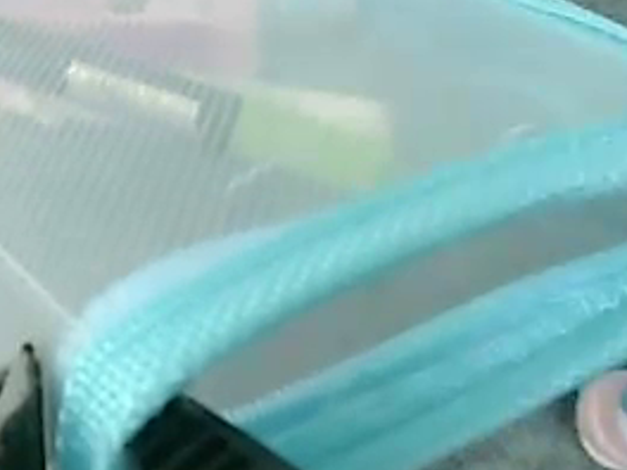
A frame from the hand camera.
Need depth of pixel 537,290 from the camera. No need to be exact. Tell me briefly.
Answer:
Looks like 6 inches.
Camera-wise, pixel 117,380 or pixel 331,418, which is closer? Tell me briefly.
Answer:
It looks like pixel 117,380 is nearer.
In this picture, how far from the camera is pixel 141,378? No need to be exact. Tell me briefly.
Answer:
4 inches from the camera.
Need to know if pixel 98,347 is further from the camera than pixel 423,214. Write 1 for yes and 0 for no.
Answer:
0
